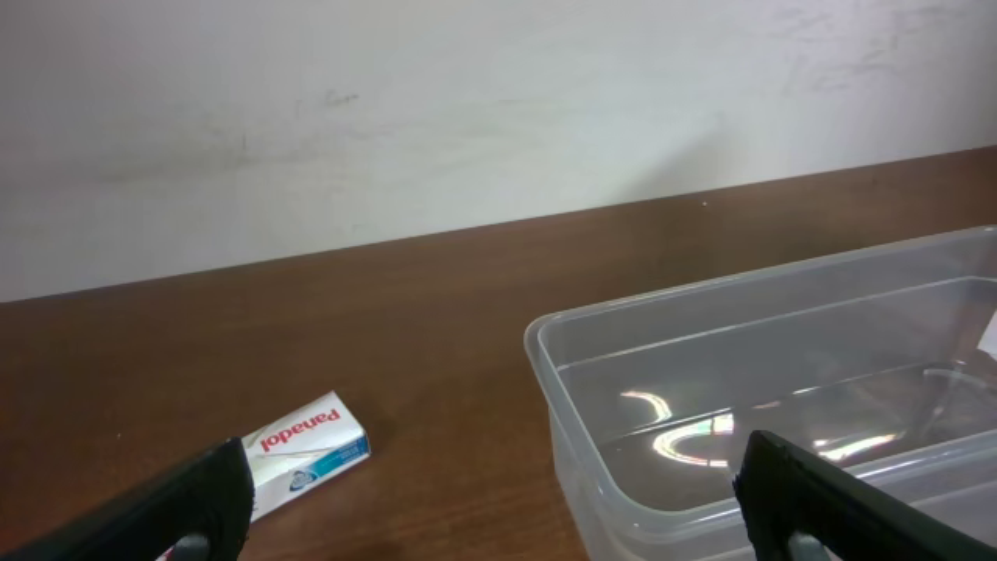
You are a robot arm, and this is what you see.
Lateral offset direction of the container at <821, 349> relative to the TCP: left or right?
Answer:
Right
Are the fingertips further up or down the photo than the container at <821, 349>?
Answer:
Down
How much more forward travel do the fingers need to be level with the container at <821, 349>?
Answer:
Approx. 200 millimeters
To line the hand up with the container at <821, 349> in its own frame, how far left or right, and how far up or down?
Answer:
207 millimeters right, then 109 millimeters down
